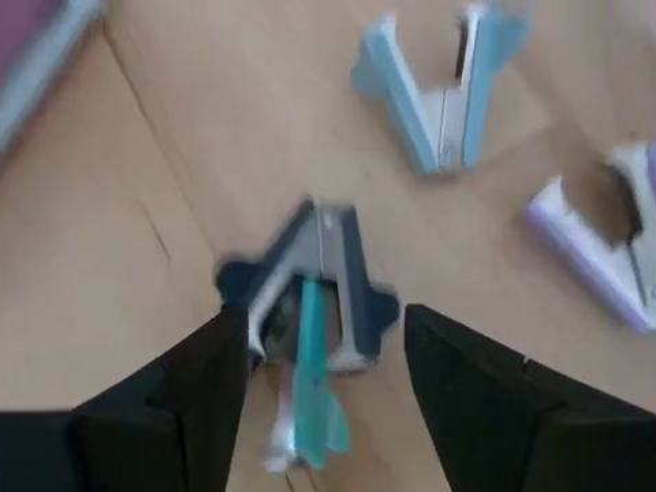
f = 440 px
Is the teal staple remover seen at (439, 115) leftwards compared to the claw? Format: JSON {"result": false}
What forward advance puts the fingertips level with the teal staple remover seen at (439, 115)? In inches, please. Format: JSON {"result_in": 2.3}
